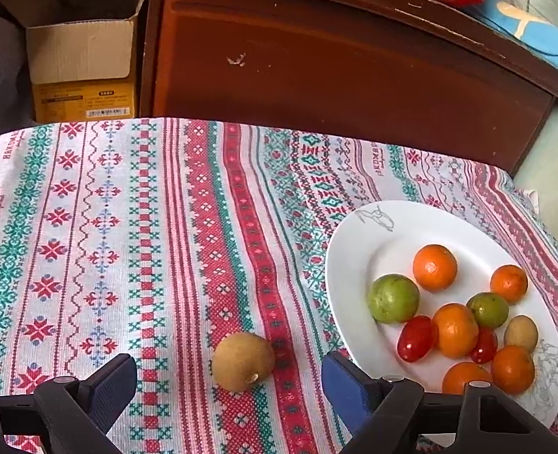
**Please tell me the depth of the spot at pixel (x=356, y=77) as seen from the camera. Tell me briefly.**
The camera sees the spot at pixel (x=356, y=77) at a depth of 13.3 inches.

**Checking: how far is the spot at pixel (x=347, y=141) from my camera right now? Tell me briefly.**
The spot at pixel (x=347, y=141) lies at roughly 14.0 inches from the camera.

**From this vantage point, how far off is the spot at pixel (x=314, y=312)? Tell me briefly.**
Relative to the camera, the spot at pixel (x=314, y=312) sits at a depth of 8.9 inches.

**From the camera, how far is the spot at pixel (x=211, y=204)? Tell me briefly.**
Looking through the camera, the spot at pixel (x=211, y=204) is about 10.8 inches away.

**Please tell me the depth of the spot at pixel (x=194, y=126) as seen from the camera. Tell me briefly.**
Relative to the camera, the spot at pixel (x=194, y=126) sits at a depth of 11.9 inches.

